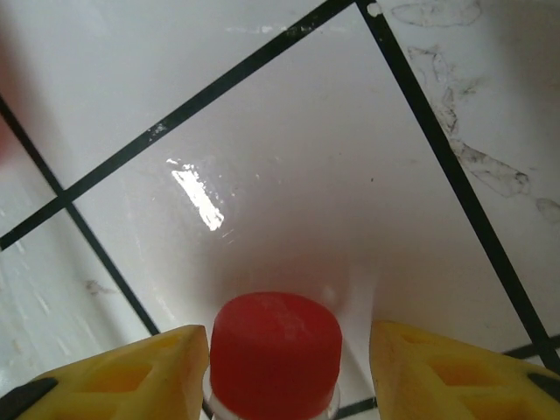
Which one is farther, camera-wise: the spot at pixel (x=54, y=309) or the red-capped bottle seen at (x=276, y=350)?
Depth comparison of the spot at pixel (x=54, y=309) and the red-capped bottle seen at (x=276, y=350): the farther is the spot at pixel (x=54, y=309).

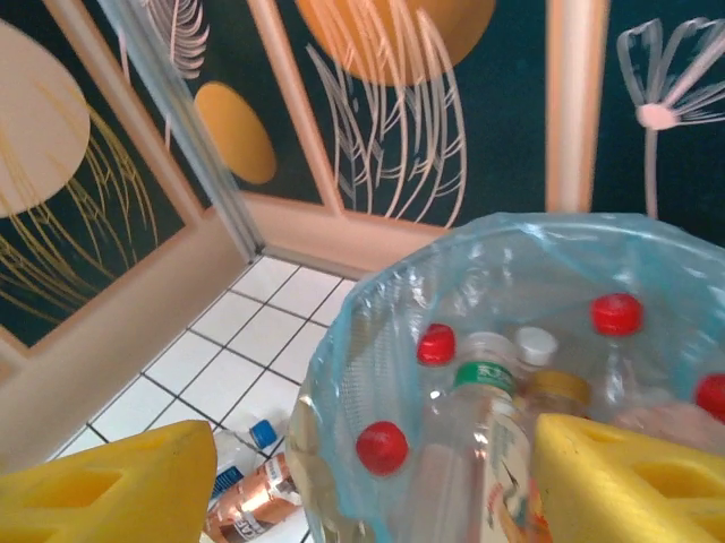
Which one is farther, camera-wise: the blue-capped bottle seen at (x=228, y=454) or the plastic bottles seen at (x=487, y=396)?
Depth comparison of the blue-capped bottle seen at (x=228, y=454) and the plastic bottles seen at (x=487, y=396): the farther is the blue-capped bottle.

